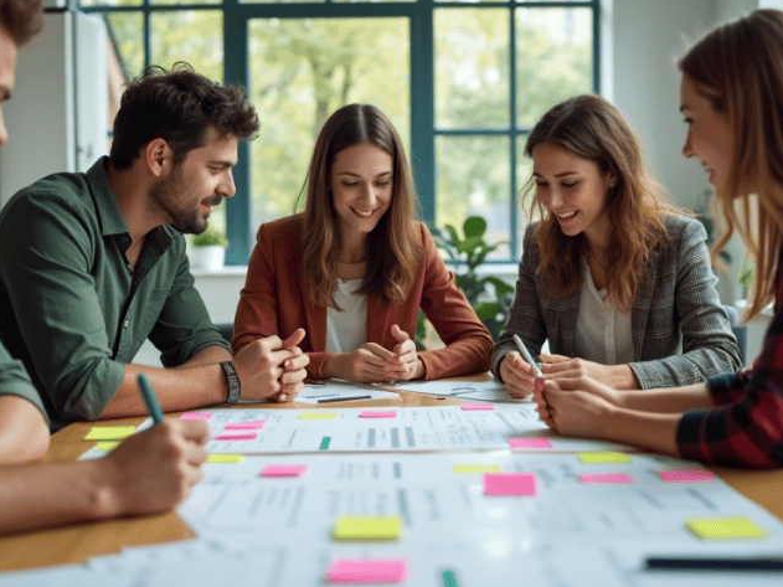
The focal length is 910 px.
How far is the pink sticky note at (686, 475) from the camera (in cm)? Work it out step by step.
Opposite edges: (659, 476), (713, 475)
Real size ≈ 6.7 cm
Apparent size = √((713 - 659)² + (476 - 475)²) = 54 px
Depth = focal length × real size / apparent size = 910 × 6.7 / 54 = 112.9 cm
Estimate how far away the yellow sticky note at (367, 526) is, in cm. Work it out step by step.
Opposite edges: (332, 528), (403, 527)
Real size ≈ 7.2 cm
Apparent size = √((403 - 332)² + (528 - 527)²) = 71 px
Depth = focal length × real size / apparent size = 910 × 7.2 / 71 = 92.3 cm
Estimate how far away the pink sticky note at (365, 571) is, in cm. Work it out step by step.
Opposite edges: (325, 572), (407, 572)
Real size ≈ 7.2 cm
Apparent size = 407 - 325 = 82 px
Depth = focal length × real size / apparent size = 910 × 7.2 / 82 = 79.9 cm
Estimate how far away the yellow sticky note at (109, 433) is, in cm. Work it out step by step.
Opposite edges: (87, 433), (133, 432)
Real size ≈ 7.5 cm
Apparent size = √((133 - 87)² + (433 - 432)²) = 46 px
Depth = focal length × real size / apparent size = 910 × 7.5 / 46 = 148.4 cm
